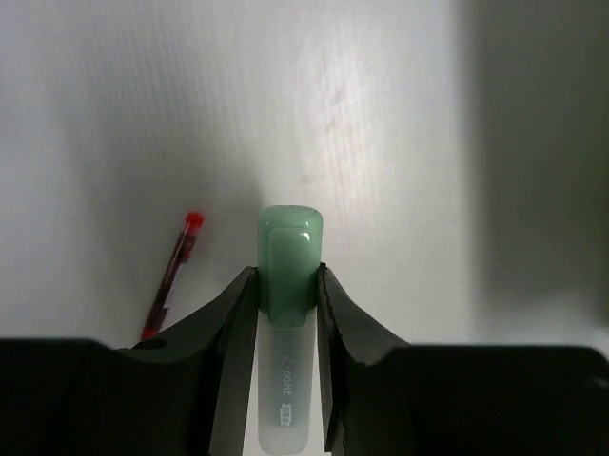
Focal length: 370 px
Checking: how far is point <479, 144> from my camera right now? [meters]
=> 0.222 m.
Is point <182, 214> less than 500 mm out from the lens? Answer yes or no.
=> Yes
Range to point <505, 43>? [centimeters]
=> Roughly 20.7 cm.
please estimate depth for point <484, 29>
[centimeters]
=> 20.4 cm from the camera.
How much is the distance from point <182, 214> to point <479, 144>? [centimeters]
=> My estimate is 18.0 cm.
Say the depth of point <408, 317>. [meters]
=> I'd say 0.250 m.
